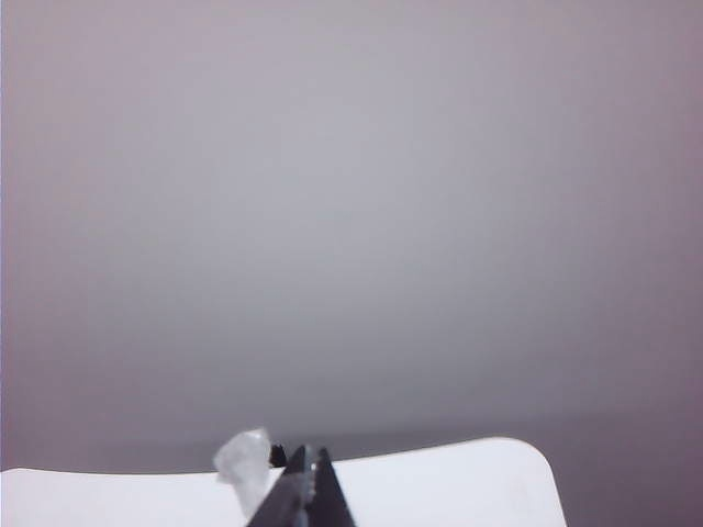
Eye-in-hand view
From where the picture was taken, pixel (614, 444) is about 0.884 metres away.
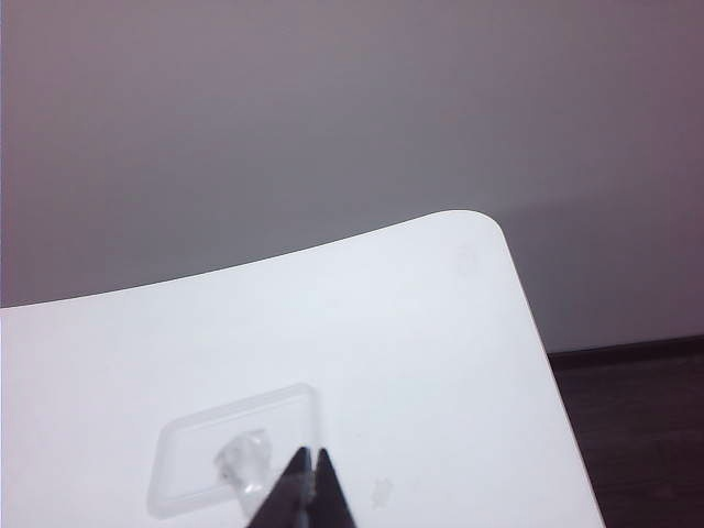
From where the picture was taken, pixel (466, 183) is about 0.803 metres away.
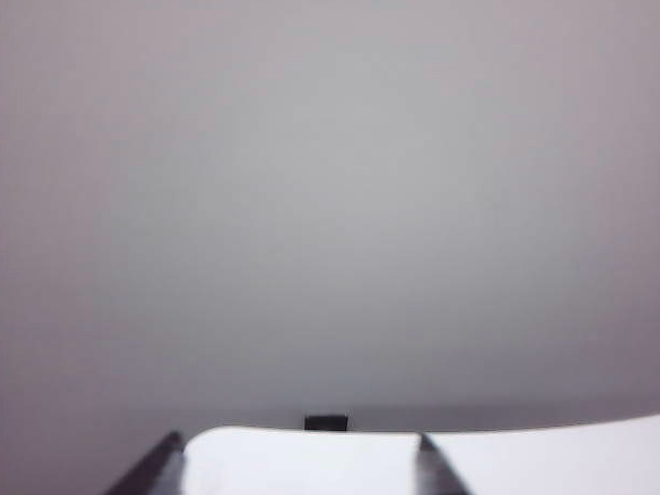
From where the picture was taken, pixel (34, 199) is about 0.809 metres away.
